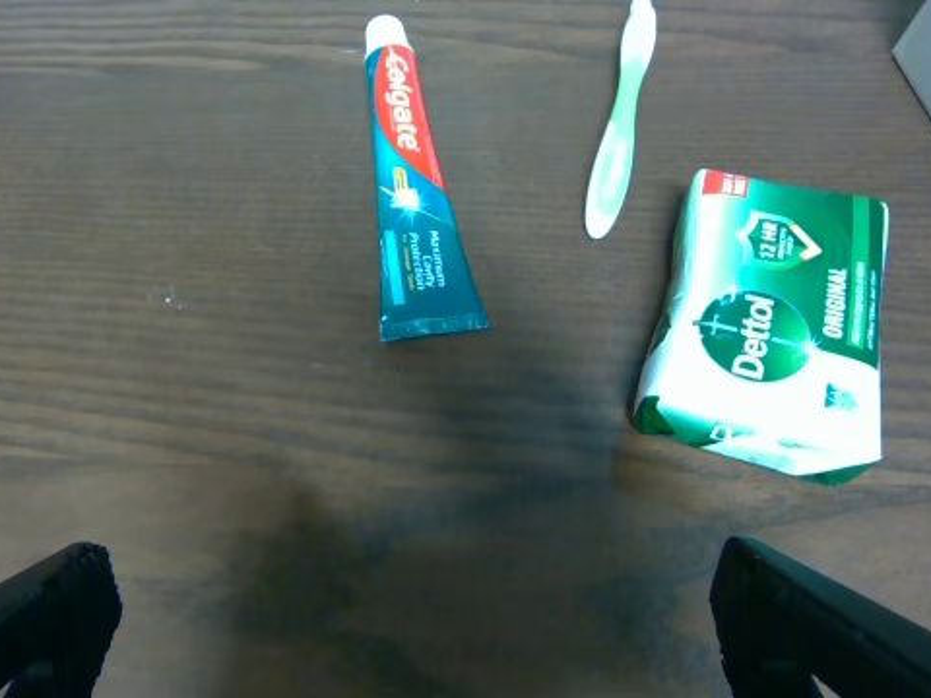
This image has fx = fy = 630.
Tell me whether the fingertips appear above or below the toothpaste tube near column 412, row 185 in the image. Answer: In the image, the fingertips are below the toothpaste tube near column 412, row 185.
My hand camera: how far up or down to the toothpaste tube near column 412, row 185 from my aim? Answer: To bring the jaws onto the toothpaste tube near column 412, row 185 vertically in the wrist view, the gripper should travel 1.1 inches up.
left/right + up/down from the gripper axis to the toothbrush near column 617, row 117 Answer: The sideways and vertical offset from the gripper's axis to the toothbrush near column 617, row 117 is 3.3 inches right and 1.9 inches up.
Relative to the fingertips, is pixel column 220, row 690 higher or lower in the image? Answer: Pixel column 220, row 690 is lower in the image.
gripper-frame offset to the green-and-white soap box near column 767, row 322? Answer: Your fingertips get to the green-and-white soap box near column 767, row 322 if you move the hand 3.9 inches right, 0.2 inches up and 3.2 inches forward.
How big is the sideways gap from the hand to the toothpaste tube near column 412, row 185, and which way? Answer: The lateral shift required before the jaws line up with the toothpaste tube near column 412, row 185 is 0.2 inches right.
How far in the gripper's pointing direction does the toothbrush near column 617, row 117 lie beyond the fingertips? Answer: The gripper's remaining advance to be level with the toothbrush near column 617, row 117 is 7.1 inches.
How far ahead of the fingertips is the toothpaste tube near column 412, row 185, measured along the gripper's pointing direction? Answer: Looking down the gripper's axis, the fingertips are behind the toothpaste tube near column 412, row 185 by 5.8 inches.
